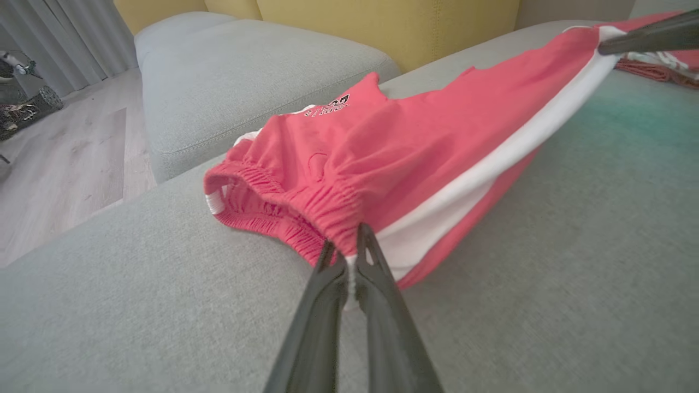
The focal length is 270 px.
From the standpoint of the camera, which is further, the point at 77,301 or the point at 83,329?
the point at 77,301

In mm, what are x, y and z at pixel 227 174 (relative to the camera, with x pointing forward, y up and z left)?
(191, 24, 88)

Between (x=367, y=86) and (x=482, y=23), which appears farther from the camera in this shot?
(x=482, y=23)

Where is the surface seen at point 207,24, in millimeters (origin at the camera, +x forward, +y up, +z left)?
(1281, 908, 700)

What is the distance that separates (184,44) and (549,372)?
4.148 feet

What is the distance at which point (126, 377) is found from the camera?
0.156 metres

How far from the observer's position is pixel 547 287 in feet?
0.497

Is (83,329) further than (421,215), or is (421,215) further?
(83,329)

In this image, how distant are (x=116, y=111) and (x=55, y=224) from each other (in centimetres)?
119.9

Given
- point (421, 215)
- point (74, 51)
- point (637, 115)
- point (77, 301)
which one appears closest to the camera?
point (421, 215)

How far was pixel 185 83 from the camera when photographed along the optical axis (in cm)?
61.1

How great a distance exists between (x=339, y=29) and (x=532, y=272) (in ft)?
2.828

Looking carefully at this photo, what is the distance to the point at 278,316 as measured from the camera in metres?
0.165

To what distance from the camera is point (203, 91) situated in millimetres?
545

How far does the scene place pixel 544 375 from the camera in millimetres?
127

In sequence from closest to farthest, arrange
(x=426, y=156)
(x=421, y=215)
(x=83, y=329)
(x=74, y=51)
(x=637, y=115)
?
1. (x=421, y=215)
2. (x=426, y=156)
3. (x=83, y=329)
4. (x=637, y=115)
5. (x=74, y=51)

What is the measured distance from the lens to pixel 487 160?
15.7cm

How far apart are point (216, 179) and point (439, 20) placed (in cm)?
57.9

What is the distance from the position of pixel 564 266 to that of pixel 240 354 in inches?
7.87

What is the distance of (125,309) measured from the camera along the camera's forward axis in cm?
19.0

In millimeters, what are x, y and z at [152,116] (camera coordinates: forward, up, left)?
(563, 199, 427)

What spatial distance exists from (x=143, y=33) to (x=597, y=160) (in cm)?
242.1

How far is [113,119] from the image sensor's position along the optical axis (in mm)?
1644
